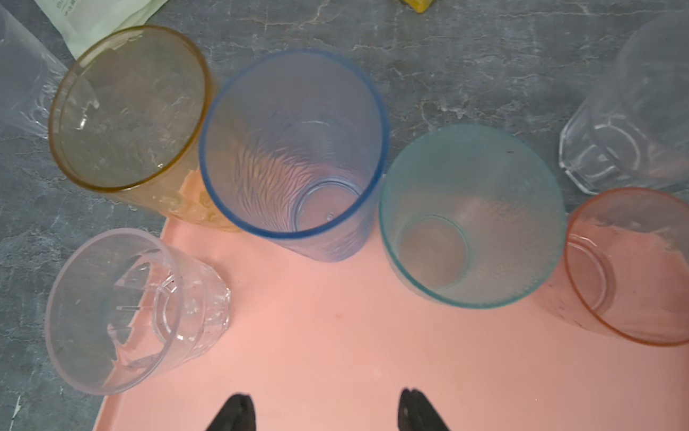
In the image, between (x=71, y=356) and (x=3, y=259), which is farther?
(x=3, y=259)

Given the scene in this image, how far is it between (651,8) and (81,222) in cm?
51.7

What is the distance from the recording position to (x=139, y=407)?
10.46 inches

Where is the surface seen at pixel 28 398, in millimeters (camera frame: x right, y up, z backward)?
(-257, -138, -277)

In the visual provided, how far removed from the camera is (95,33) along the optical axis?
1.116 feet

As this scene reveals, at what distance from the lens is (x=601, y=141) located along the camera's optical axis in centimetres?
23.0

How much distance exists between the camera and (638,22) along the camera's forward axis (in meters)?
0.30

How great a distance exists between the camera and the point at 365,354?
260mm

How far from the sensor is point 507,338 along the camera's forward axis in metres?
0.26

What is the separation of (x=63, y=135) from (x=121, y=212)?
157mm

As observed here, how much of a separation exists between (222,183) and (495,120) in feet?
0.76

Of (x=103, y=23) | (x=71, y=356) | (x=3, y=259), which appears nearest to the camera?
(x=71, y=356)

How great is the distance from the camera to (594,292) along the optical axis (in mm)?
251

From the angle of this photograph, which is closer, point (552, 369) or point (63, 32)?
point (552, 369)

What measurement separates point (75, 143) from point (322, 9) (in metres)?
0.25

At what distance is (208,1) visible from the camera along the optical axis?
35.2 cm

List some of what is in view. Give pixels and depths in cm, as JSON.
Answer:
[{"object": "tray", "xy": [543, 414], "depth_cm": 24.3}]

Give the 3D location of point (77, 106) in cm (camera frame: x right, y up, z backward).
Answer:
(-14.2, 5.4, -17.9)
